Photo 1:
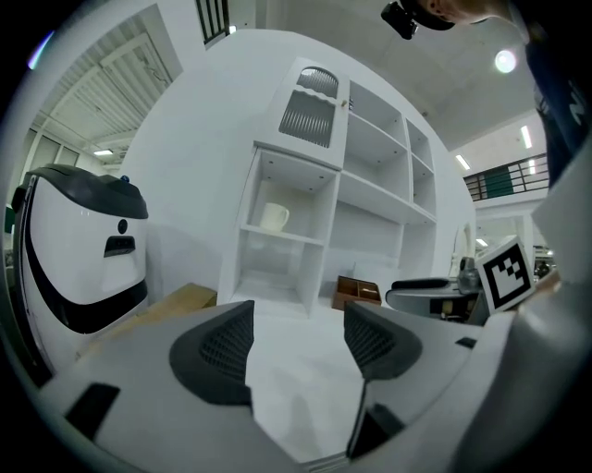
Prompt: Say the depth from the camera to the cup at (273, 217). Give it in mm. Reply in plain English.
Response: Depth: 454 millimeters.

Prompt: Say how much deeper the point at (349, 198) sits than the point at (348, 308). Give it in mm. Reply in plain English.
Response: It's 551 millimeters deeper.

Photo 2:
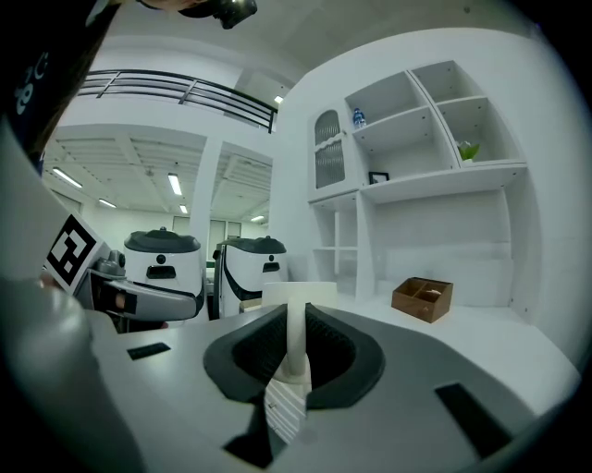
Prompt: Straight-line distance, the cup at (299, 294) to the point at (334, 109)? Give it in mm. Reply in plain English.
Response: They're about 981 millimeters apart.

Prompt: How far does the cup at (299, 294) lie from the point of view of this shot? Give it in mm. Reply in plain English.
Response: About 117 millimeters.

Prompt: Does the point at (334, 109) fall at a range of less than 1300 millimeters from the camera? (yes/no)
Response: Yes

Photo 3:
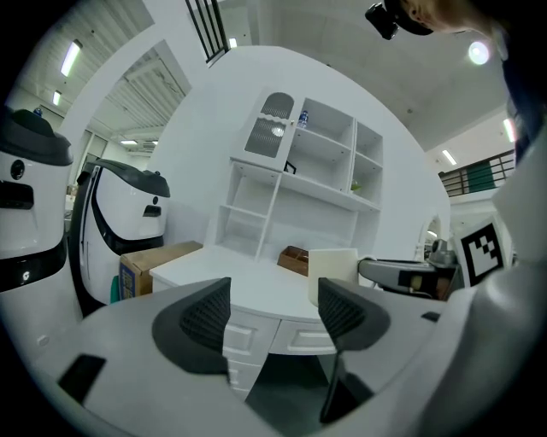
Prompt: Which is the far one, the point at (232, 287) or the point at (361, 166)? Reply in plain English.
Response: Probably the point at (361, 166).

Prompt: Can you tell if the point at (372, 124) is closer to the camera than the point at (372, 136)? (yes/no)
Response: No

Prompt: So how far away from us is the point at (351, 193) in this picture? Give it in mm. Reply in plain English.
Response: Maybe 749 millimeters.

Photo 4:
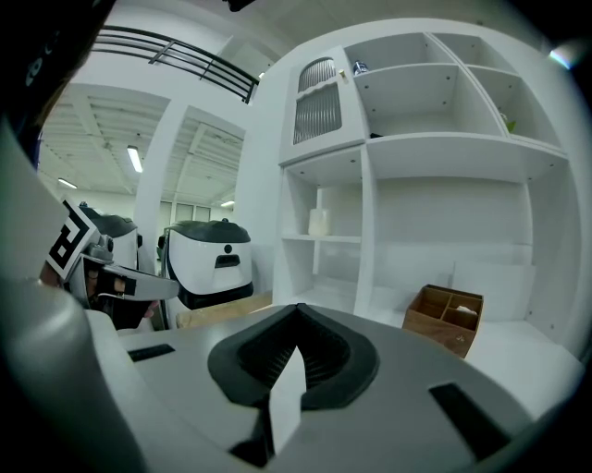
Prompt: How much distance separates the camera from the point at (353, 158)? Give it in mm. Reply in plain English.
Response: Its depth is about 355 millimeters.

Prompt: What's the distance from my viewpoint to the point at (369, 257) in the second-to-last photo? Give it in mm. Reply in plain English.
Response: Close to 165 millimeters.

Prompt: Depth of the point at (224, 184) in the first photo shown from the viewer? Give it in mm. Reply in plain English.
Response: The depth is 661 millimeters.

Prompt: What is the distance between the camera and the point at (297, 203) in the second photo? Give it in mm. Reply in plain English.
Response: That's 1390 millimeters.

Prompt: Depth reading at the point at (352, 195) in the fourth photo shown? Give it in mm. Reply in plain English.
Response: That's 590 millimeters.

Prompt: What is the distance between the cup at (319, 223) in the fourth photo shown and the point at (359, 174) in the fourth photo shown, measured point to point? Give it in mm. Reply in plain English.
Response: approx 226 millimeters

